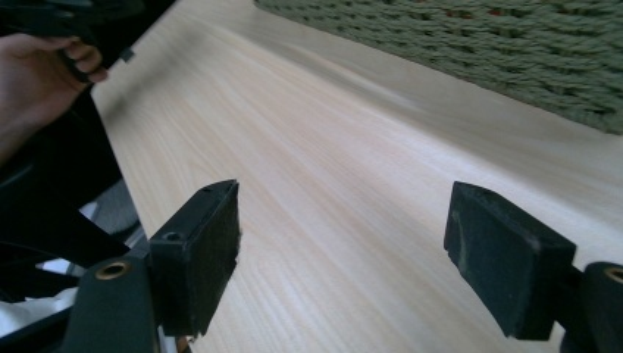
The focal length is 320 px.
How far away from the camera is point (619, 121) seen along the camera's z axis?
14.6cm

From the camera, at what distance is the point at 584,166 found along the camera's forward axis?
0.153 meters

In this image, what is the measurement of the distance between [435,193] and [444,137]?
0.038 metres

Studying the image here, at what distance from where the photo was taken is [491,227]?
0.261 ft

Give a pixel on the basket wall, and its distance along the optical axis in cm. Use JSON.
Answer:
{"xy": [470, 44], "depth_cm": 17.8}

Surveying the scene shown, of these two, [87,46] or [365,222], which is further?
[87,46]

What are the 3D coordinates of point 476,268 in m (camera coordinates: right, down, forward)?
(0.045, 0.025, 0.086)

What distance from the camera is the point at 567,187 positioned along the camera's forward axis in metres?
0.152

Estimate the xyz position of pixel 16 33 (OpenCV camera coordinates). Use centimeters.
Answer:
(-30.0, -14.6, 32.5)

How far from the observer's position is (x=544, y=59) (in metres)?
0.150

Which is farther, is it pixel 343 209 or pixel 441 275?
pixel 343 209

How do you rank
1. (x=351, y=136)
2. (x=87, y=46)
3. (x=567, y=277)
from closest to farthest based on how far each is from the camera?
(x=567, y=277) → (x=351, y=136) → (x=87, y=46)

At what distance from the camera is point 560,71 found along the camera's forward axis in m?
0.148

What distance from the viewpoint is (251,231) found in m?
0.230

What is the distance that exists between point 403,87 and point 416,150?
0.055m

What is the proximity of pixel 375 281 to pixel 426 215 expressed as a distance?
46 millimetres

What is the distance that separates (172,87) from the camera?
39.9cm
